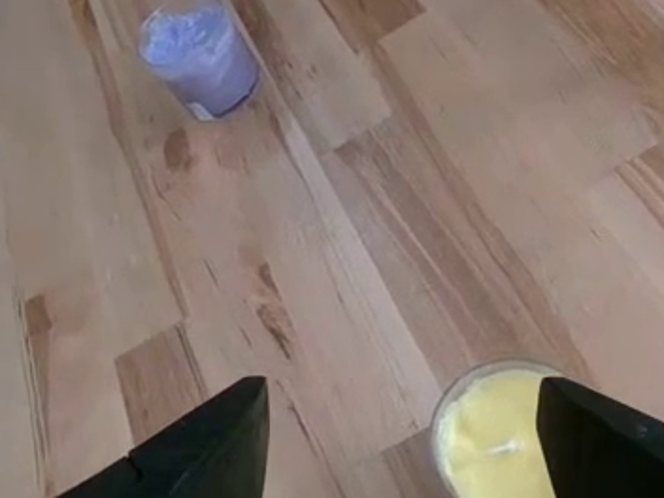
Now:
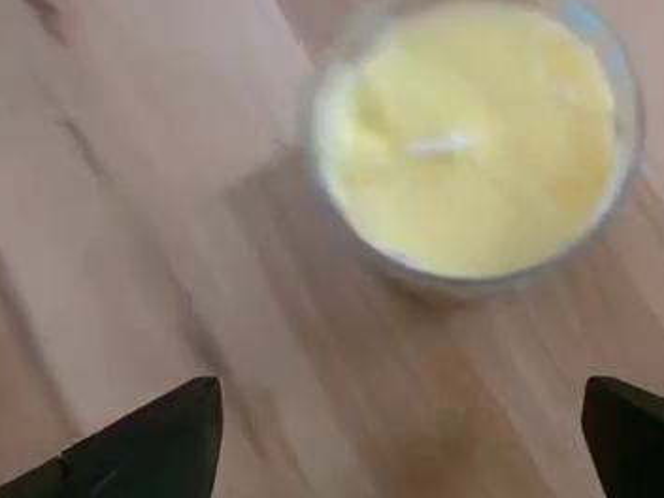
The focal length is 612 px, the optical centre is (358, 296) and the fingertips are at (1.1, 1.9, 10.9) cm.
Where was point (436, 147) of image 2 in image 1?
[501, 450]
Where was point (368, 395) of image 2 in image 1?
out of view
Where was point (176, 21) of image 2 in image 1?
[356, 350]
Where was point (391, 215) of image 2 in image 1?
[478, 487]
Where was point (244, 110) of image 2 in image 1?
[394, 404]
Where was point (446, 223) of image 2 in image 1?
[508, 492]
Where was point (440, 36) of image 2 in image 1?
[501, 386]
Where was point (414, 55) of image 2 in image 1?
[488, 396]
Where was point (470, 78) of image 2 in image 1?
[518, 410]
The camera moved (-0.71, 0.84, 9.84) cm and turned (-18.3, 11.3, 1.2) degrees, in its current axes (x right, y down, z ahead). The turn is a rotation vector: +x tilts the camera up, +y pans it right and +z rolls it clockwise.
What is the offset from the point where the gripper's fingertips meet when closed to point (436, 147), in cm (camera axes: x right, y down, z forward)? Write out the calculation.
Match in image 1: (501, 450)
Lens distortion: small
Without the rotation = (501, 450) rotated by (18.3, -11.3, -1.2) degrees = (376, 248)
Disparity in y = 248 - 147 = 101 px
Pixels from centre = 248 - 296 = -48 px
Depth = (focal length * move down - pixels from centre * move ahead) / disparity = (612 * 0.84 - (-48) * 9.84) / 101 = (514.08 - (-472.32)) / 101 = 986.4 / 101 = 9.8 cm
Right of the camera = (x - centre x) * depth / focal length = (436 - 358) * 9.8 / 612 = 1.2 cm
Down from the camera = (y - centre y) * depth / focal length = (147 - 296) * 9.8 / 612 = -2.4 cm
From the fingertips = (right, down, depth) - fingertips = (1.2, -2.4, 9.8) - (1.1, 1.9, 10.9) = (0.1, -4.3, -1.1) cm
If I closed now, would that point be between the fingertips? no
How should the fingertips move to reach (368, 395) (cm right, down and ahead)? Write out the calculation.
Match in image 1: out of view, so can't triangulate
Depth by eye: about 13.3 cm
Right of the camera = (x - centre x) * depth / focal length = (368 - 358) * 13.3 / 612 = 0.2 cm
Down from the camera = (y - centre y) * depth / focal length = (395 - 296) * 13.3 / 612 = 2.2 cm
From the fingertips = (right, down, depth) - fingertips = (0.2, 2.2, 13.3) - (1.1, 1.9, 10.9) = (-0.9, 0.3, 2.4) cm
If I closed now, would that point be between the fingertips? no
